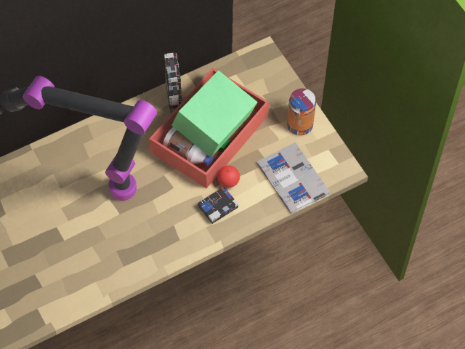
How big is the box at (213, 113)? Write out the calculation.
Real size ≈ 20.5 cm
Endpoints: (189, 140), (238, 86)
Size in pixels = √((238 − 189)² + (140 − 86)²) = 73 px
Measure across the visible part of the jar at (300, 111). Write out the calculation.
Real size ≈ 7.4 cm
Endpoints: (287, 110), (314, 113)
Size in pixels = √((314 − 287)² + (113 − 110)²) = 27 px
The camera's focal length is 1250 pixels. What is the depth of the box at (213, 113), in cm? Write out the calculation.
Depth = focal length × real size / size in pixels = 1250 × 20.5 / 73 = 351.0 cm
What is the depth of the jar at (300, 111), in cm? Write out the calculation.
Depth = focal length × real size / size in pixels = 1250 × 7.4 / 27 = 342.6 cm
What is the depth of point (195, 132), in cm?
346.0
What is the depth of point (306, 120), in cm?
353.5
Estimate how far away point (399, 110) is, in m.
3.75
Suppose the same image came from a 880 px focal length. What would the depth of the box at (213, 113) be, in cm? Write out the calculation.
Depth = focal length × real size / size in pixels = 880 × 20.5 / 73 = 247.1 cm
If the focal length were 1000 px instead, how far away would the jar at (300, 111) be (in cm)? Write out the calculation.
Depth = focal length × real size / size in pixels = 1000 × 7.4 / 27 = 274.1 cm
